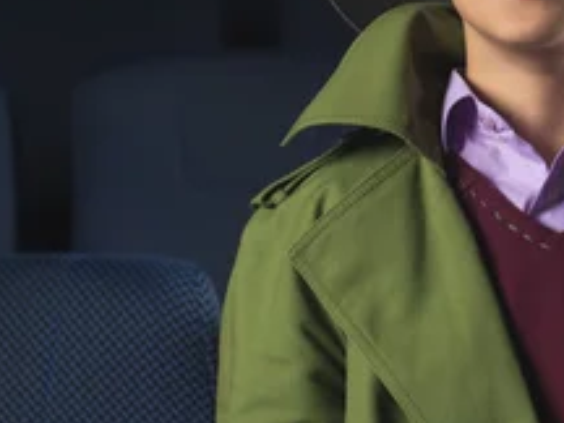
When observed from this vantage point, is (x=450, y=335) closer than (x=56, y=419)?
Yes

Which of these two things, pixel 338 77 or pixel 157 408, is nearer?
pixel 338 77

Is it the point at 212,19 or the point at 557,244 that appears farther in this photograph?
the point at 212,19

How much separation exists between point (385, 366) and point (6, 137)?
126 cm

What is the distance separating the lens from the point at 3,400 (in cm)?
156

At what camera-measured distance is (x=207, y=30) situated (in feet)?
10.4

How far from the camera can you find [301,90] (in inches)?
90.8

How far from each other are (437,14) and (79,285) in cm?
37

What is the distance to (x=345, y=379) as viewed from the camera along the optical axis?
49.5 inches

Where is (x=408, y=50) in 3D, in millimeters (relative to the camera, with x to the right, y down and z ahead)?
(75, -95, 1293)

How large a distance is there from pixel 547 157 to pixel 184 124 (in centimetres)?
107

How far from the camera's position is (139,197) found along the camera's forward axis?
230 centimetres

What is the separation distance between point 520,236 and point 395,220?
0.24 feet

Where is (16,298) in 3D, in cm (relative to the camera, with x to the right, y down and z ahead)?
(-19, 6, 157)

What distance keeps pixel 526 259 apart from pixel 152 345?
38 cm

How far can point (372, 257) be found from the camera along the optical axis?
48.5 inches

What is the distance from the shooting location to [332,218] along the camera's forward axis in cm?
124

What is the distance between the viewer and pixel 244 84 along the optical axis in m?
2.30

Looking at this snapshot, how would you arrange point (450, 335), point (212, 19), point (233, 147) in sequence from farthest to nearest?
point (212, 19) > point (233, 147) > point (450, 335)

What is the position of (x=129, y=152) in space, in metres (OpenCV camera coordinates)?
(-0.16, -0.06, 2.30)

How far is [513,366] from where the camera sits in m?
1.19

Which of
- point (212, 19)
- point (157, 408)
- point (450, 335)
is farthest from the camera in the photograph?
point (212, 19)

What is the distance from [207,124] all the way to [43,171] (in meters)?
0.91
